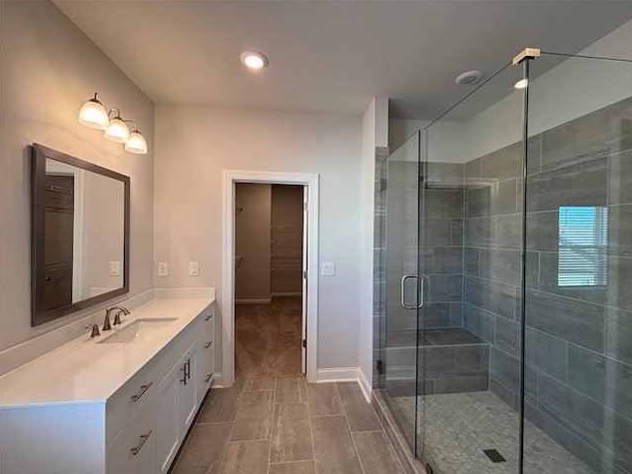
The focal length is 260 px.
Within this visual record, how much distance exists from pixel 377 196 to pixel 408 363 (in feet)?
4.96

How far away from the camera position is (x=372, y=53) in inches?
68.0

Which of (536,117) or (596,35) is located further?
(536,117)

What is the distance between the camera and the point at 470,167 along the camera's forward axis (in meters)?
2.67

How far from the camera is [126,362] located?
1274mm

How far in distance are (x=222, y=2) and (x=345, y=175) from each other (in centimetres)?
163

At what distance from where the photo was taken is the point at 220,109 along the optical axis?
2.51m

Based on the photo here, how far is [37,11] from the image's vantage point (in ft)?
4.25

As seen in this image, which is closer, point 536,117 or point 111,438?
point 111,438

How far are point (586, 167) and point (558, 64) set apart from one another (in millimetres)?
710

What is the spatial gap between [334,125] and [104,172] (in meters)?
1.96

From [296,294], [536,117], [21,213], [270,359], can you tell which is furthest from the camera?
[296,294]

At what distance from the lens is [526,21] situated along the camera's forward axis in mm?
1456

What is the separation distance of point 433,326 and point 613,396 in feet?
4.06

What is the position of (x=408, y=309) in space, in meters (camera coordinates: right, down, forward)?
(0.86, 0.67, 2.44)

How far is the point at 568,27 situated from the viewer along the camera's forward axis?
1.50 meters

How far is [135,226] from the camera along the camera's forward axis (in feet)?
7.21

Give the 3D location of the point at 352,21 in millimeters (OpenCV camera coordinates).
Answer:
(206, -1197, 1457)

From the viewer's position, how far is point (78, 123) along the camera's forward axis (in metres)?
1.57

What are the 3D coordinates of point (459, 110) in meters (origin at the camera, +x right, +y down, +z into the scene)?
(1.38, -1.21, 2.51)

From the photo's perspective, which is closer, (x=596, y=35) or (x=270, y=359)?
(x=596, y=35)

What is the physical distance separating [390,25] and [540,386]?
104 inches

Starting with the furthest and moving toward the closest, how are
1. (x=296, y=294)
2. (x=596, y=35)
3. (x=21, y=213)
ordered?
(x=296, y=294), (x=596, y=35), (x=21, y=213)
